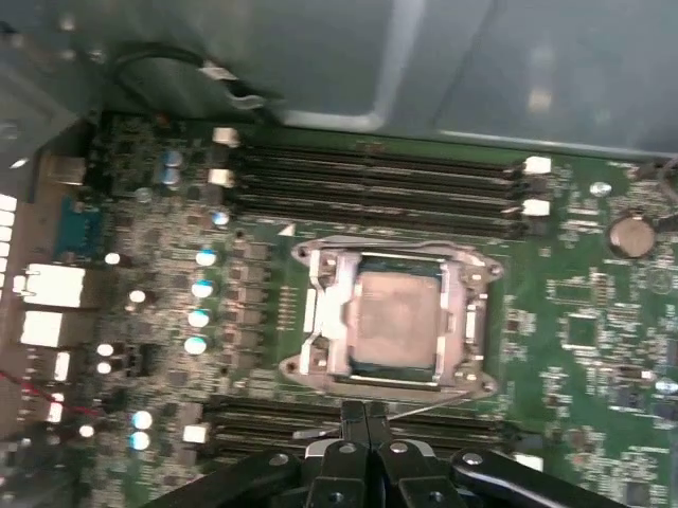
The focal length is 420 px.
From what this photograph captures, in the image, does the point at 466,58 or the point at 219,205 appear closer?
the point at 466,58

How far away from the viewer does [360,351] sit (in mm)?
195

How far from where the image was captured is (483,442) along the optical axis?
19.1cm

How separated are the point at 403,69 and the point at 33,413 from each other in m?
0.212

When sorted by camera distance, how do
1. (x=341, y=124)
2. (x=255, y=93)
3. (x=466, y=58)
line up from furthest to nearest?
(x=341, y=124)
(x=255, y=93)
(x=466, y=58)

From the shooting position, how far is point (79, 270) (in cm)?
17.5

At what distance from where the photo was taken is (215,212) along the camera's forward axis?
20.3 centimetres

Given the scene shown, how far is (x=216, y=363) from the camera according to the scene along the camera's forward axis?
201 millimetres

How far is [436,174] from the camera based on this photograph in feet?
0.686

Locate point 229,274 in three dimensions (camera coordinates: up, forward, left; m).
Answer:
(-0.008, 0.204, 0.052)

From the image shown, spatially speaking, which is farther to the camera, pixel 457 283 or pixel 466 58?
pixel 457 283

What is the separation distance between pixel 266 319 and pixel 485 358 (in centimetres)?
10.7

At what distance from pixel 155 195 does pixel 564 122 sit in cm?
19.5

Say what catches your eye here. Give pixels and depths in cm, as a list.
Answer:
- thin metal locking lever (429, 409): 19.8 cm
- silvery cpu cover (329, 319): 19.8 cm

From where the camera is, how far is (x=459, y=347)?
196 millimetres

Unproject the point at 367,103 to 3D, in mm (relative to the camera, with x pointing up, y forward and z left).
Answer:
(71, 193, -14)

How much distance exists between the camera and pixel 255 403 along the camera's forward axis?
0.646ft

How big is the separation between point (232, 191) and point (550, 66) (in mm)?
139
